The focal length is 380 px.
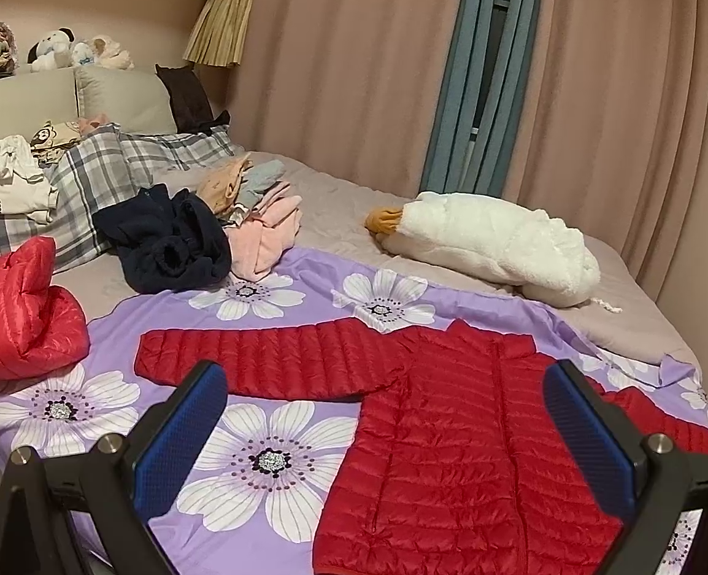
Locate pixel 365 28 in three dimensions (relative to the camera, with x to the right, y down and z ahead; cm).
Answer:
(2.8, -113.7, 137.9)

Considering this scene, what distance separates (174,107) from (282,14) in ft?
2.296

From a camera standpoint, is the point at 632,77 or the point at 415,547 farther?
the point at 632,77

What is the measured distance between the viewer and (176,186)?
0.988 m

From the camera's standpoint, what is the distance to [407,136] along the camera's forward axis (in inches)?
59.55

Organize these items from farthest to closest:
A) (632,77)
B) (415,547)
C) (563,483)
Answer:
(632,77) > (563,483) > (415,547)

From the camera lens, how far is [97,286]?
0.702 metres

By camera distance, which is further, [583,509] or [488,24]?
[488,24]

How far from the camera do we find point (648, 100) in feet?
3.602

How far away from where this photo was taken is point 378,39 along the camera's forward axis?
4.547ft

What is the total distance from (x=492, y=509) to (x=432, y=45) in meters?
1.610

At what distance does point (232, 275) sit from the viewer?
857 millimetres

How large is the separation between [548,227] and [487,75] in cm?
87.9

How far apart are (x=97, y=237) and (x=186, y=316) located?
1.273 feet

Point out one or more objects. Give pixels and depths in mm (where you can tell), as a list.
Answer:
- folded red puffer jacket (1, 320)
- dark navy garment (167, 240): 735 mm
- purple flowered sheet (265, 462): 433 mm
- white plush goose (492, 240): 847 mm
- red quilted puffer jacket (461, 455): 470 mm

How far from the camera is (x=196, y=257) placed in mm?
766

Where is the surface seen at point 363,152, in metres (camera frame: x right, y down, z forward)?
(0.036, -0.596, 1.594)

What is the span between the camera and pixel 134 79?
1.123m
